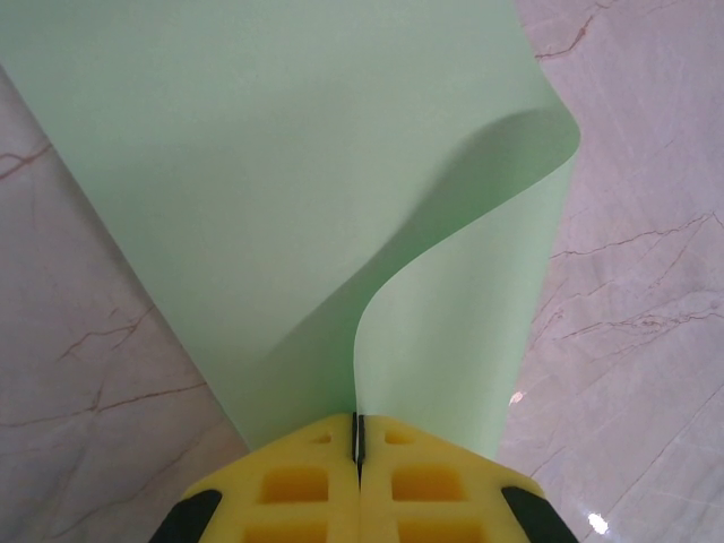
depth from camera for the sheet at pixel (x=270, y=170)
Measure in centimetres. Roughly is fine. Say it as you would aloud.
eight centimetres
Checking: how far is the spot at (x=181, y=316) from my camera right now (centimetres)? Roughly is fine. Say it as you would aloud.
eight centimetres
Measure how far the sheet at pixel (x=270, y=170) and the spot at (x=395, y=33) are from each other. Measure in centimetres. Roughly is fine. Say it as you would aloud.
four centimetres
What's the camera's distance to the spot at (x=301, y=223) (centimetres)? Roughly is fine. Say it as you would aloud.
eight centimetres
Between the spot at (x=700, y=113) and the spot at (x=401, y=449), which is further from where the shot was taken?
the spot at (x=700, y=113)
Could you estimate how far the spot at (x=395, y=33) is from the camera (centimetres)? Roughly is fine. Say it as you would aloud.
nine centimetres
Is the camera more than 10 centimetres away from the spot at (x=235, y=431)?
no
